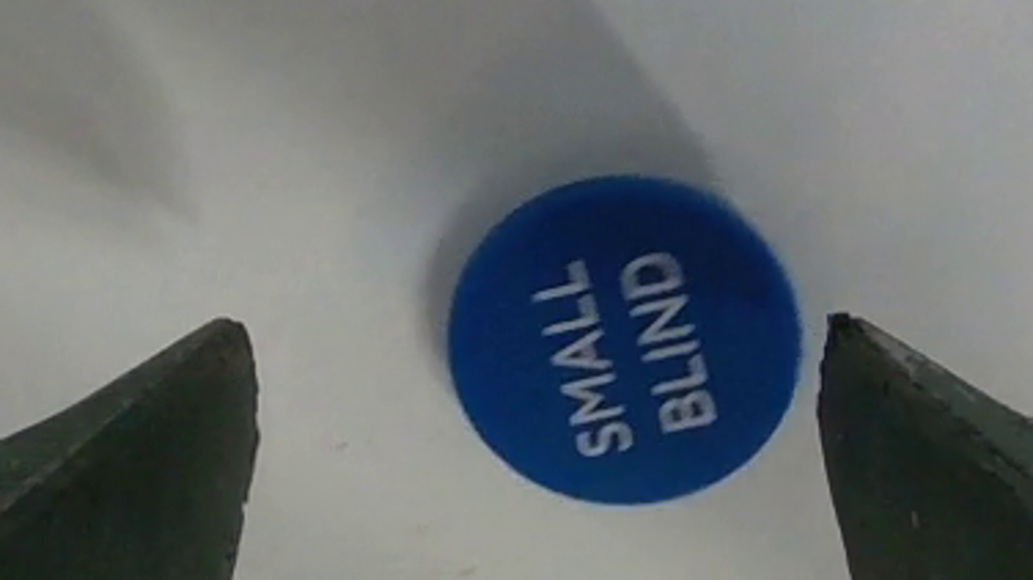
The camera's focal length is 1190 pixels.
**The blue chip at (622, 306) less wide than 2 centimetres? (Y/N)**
N.

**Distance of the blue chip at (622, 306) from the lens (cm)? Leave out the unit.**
16.0

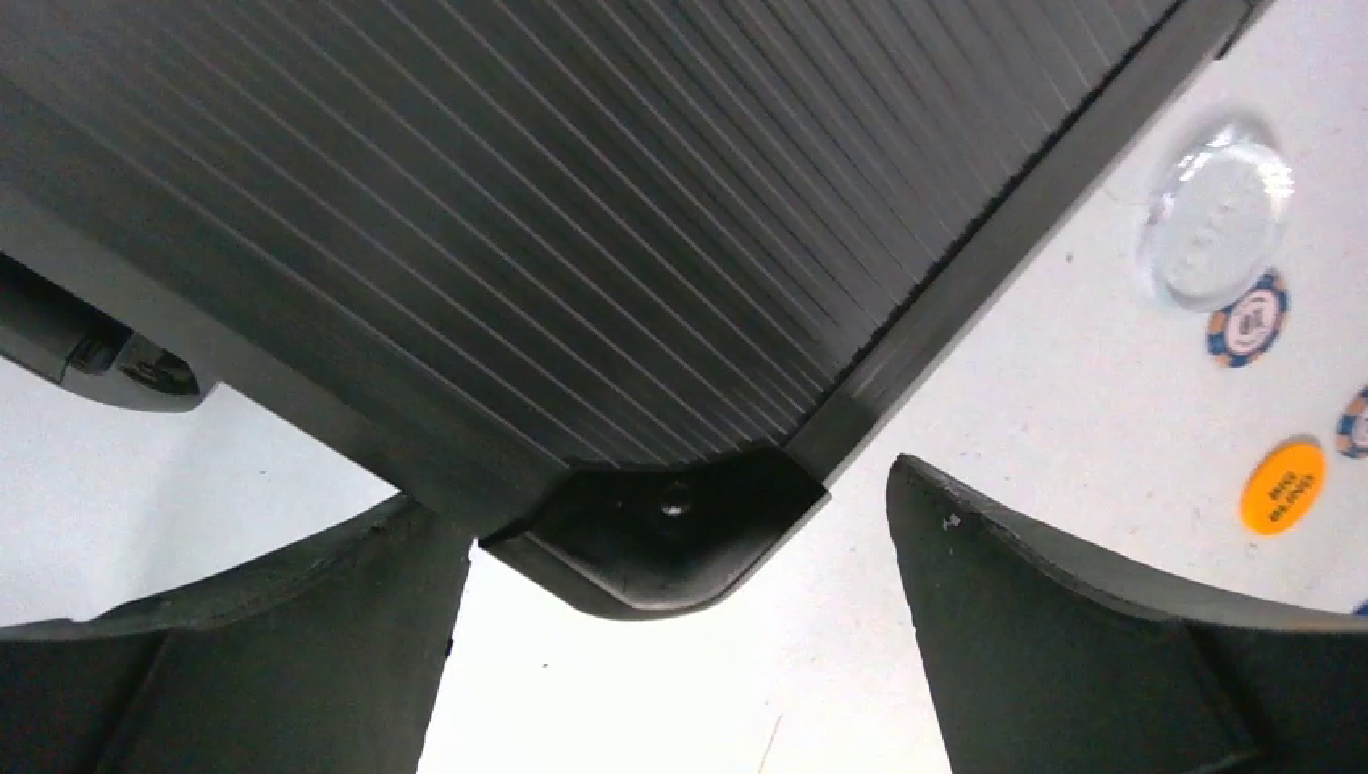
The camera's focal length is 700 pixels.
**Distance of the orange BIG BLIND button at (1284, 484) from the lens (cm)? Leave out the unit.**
33.3

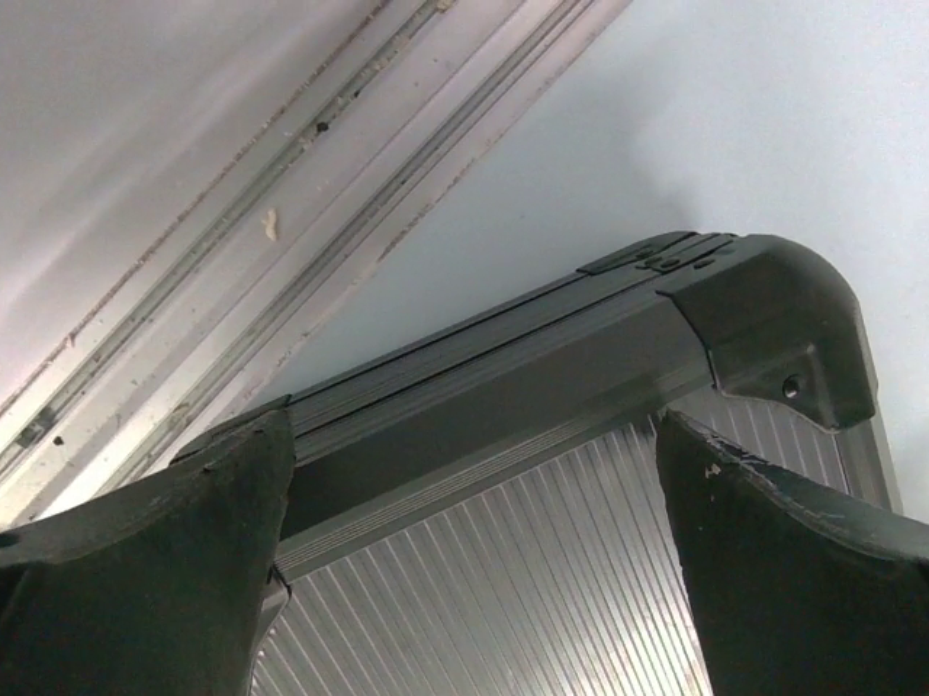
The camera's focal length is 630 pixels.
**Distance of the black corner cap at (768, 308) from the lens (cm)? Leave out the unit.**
15.6

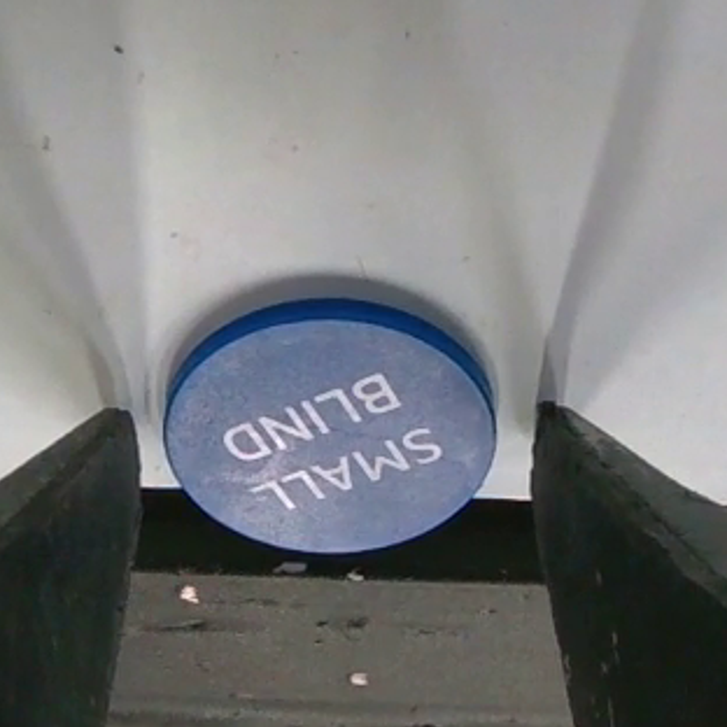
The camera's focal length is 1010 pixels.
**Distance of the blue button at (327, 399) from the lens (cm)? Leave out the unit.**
14.0

